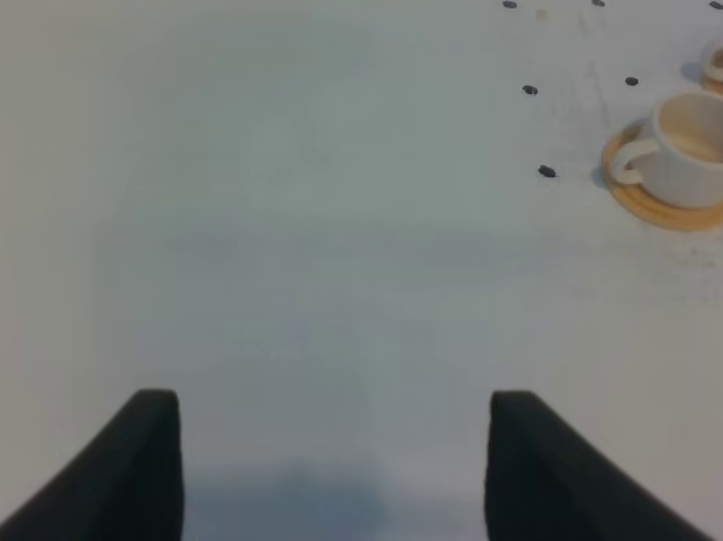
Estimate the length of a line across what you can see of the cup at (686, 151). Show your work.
Physical span: about 5.5 cm
Edge pixels: (658, 198), (721, 97)
Apparent span = sqrt((721 - 658)^2 + (198 - 97)^2) = 119 px
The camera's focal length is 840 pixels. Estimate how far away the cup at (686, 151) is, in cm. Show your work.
Depth = focal length * physical span / apparent span = 840 * 5.5 / 119 = 38.8 cm
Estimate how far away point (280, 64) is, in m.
0.465
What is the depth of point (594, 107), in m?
0.455
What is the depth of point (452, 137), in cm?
43.6
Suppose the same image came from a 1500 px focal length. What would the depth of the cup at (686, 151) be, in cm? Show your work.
Depth = focal length * physical span / apparent span = 1500 * 5.5 / 119 = 69.3 cm
